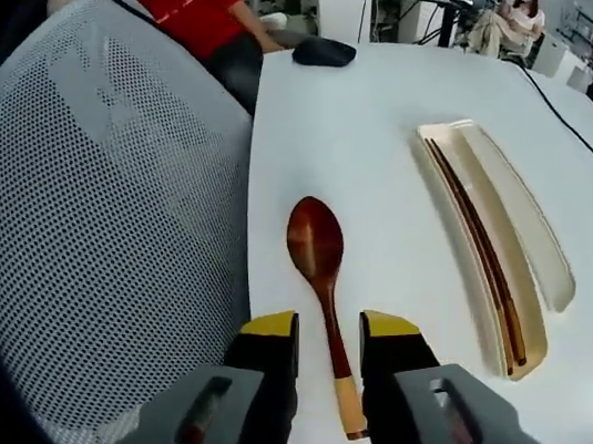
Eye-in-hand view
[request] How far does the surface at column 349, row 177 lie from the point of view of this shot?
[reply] Looks like 0.199 m.
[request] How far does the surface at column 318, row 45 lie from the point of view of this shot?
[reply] Looks like 0.282 m.
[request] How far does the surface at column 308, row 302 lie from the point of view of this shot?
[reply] Looks like 0.159 m.
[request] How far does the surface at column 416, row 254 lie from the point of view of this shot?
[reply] Looks like 0.159 m.
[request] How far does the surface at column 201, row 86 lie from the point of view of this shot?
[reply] Looks like 0.191 m.
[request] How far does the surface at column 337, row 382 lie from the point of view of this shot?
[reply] Looks like 0.126 m.
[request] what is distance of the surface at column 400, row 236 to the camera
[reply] Somewhere near 0.168 m.
